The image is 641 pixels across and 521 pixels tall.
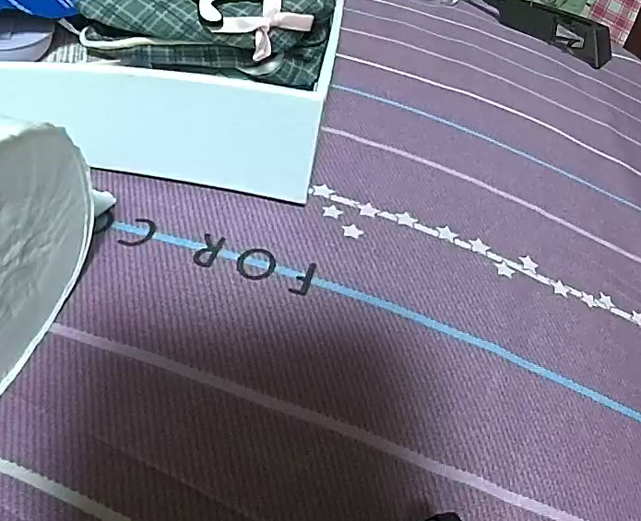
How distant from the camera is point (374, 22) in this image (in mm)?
342

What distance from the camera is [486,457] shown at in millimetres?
132

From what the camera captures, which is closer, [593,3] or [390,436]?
[390,436]

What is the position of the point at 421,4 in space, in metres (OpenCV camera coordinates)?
(0.087, -0.196, 0.402)

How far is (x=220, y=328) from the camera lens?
0.143 m

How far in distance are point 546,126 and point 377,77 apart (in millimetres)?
93

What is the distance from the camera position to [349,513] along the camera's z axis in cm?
11.4

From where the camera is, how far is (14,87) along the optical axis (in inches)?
6.16

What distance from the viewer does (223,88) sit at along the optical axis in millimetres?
155

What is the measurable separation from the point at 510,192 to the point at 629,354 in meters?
0.081

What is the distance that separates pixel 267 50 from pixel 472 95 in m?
0.130

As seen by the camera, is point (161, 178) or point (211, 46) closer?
point (161, 178)

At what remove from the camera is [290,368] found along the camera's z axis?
139mm

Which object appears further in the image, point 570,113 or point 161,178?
point 570,113

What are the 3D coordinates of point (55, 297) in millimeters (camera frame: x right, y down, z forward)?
(-67, 8, 134)

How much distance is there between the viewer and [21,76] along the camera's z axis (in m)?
0.154

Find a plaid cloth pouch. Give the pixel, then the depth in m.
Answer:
(207, 6), 0.199 m

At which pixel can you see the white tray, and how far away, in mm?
[179, 126], 165 mm

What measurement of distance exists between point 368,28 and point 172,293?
25.0cm
